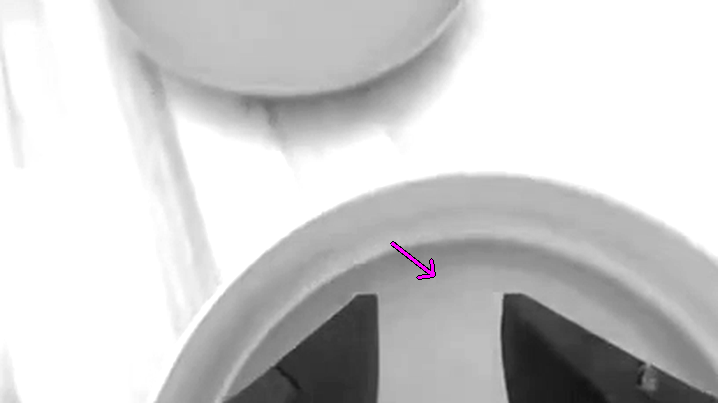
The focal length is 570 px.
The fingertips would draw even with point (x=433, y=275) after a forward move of 12.0 cm.
